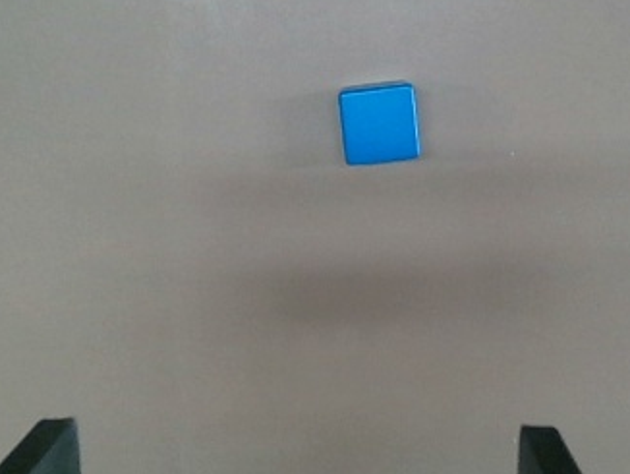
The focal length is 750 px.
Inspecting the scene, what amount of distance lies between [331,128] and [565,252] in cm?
19.8

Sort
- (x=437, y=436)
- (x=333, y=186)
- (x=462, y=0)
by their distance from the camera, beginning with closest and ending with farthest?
(x=462, y=0), (x=333, y=186), (x=437, y=436)

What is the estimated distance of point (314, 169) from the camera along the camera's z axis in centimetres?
54.6

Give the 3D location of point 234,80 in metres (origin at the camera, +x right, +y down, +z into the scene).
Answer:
(-0.057, -0.112, 0.532)

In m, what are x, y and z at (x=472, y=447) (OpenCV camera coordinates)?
(0.125, 0.165, 0.600)

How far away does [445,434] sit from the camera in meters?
0.598

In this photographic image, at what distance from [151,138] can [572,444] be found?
402 millimetres

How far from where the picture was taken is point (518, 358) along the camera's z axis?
57.8cm

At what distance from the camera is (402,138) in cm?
48.9

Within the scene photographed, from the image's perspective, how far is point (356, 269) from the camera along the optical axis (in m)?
0.566

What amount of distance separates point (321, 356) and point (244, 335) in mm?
61

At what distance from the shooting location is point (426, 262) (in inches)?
22.10

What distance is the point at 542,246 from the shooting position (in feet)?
1.816

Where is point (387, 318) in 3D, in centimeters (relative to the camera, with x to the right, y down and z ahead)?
(5.6, 6.1, 57.4)

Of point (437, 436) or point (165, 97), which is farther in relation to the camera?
point (437, 436)

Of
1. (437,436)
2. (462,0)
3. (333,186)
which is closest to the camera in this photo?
(462,0)

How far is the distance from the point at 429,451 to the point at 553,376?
0.374 feet

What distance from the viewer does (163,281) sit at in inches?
22.67

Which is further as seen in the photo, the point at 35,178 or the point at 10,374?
the point at 10,374

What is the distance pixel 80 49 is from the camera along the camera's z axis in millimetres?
532

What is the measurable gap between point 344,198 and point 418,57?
11.5 centimetres

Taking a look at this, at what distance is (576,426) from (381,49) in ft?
1.084
